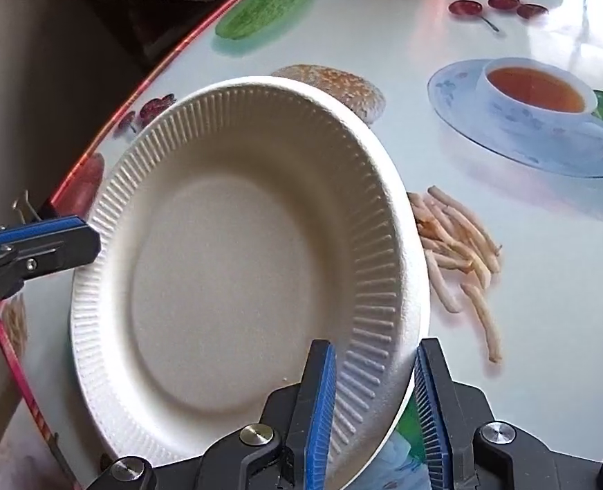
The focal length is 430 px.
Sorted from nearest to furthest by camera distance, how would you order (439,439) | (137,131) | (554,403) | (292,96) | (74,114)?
1. (439,439)
2. (554,403)
3. (292,96)
4. (137,131)
5. (74,114)

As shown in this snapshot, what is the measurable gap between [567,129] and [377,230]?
0.112 metres

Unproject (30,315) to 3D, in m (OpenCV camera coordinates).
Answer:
(-0.197, 0.050, 0.258)

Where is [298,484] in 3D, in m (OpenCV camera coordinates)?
(-0.002, 0.046, 0.072)

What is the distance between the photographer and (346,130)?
0.451 feet

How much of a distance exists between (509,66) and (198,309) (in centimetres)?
19.2

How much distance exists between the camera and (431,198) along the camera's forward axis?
0.571ft

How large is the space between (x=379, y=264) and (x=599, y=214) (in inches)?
3.83

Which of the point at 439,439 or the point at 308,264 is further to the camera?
the point at 308,264

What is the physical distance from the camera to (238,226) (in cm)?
17.3

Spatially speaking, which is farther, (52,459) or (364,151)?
(52,459)

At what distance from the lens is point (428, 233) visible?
16.8 cm

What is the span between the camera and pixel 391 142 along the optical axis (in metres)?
0.195

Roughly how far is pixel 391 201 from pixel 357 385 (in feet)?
0.191

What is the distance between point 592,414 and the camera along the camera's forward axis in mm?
114

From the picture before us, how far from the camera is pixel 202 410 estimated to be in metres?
0.163

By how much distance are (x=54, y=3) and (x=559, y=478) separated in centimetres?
115.5

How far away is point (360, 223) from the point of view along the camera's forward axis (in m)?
0.137

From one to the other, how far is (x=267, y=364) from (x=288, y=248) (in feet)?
0.144

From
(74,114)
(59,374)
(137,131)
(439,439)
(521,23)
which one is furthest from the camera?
(74,114)

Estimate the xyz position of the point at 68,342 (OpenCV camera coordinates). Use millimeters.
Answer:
(-146, 59, 231)

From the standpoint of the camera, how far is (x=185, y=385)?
6.70 inches

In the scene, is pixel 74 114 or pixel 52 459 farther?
pixel 74 114
